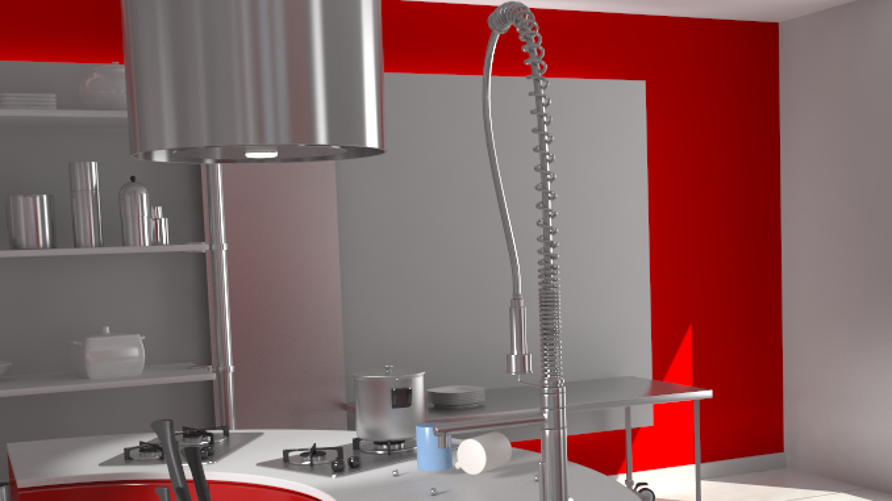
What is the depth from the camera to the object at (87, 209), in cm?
451.5
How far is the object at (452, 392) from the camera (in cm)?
519.4
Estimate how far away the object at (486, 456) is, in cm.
261.1
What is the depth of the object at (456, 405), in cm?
519.8
